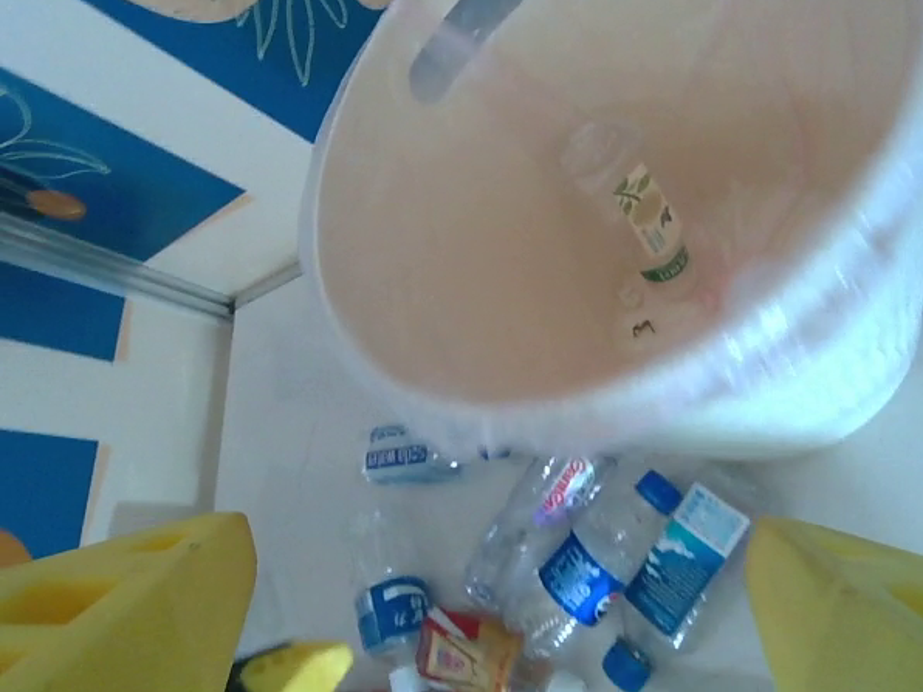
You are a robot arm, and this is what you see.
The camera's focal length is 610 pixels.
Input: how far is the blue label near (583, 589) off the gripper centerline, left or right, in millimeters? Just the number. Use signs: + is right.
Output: 58
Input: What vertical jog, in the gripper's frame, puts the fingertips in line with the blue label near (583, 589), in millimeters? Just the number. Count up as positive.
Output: -276
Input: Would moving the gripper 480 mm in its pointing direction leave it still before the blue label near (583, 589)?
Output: no
